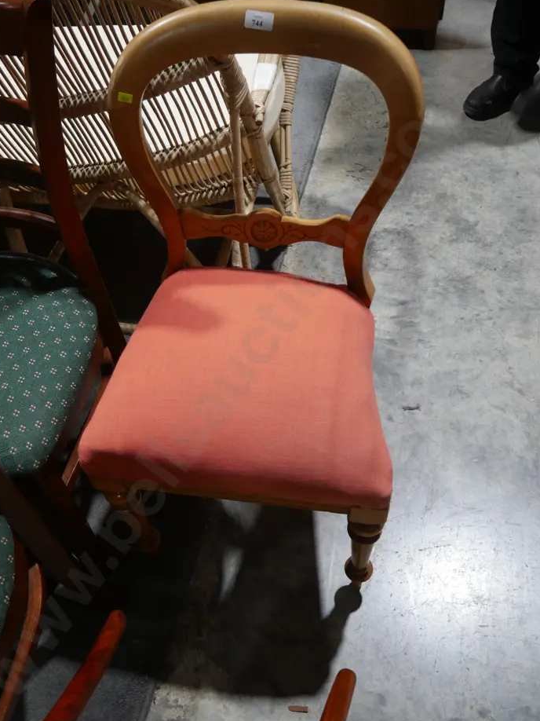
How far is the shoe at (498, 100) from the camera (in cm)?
239.0
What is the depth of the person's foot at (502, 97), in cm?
239.0
